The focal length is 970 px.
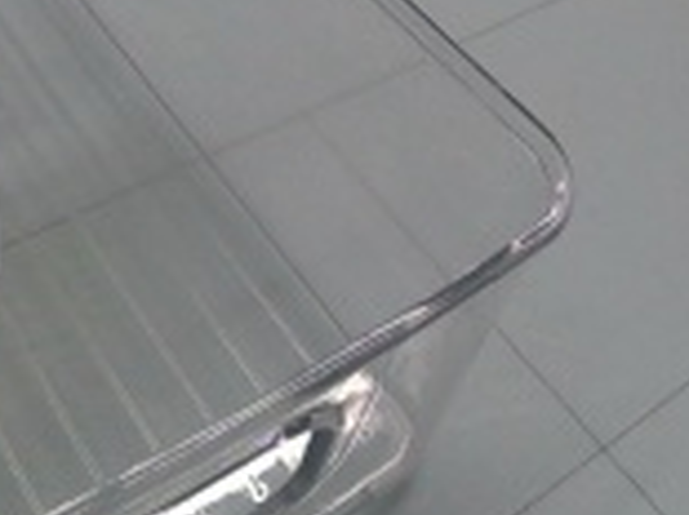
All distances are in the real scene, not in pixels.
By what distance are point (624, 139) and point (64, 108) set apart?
0.395 ft

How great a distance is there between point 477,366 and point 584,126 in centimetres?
6.9

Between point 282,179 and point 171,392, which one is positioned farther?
point 282,179

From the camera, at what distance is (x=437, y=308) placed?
0.10 metres

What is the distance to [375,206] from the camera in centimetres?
19.1

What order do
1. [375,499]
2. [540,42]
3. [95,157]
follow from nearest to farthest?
[375,499], [95,157], [540,42]

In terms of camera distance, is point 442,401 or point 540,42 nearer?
point 442,401

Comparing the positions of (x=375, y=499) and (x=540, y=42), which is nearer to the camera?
(x=375, y=499)

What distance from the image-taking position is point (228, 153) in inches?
7.62

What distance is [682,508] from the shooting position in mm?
168

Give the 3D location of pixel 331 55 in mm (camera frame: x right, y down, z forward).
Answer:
(-3, -46, 214)

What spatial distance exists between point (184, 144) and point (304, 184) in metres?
0.03

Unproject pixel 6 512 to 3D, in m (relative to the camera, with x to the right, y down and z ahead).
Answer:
(-0.051, 0.038, 0.146)

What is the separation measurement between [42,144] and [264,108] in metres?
0.05

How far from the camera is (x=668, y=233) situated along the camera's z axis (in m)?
0.20

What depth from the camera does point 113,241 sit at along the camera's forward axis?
17.7cm

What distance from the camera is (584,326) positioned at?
0.18m

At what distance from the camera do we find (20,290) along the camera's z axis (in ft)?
0.55

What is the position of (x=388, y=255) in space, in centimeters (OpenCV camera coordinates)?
(0.8, -0.1, 18.6)

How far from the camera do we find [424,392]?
0.17 meters

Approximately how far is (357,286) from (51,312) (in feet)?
0.18

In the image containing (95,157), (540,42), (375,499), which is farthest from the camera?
(540,42)
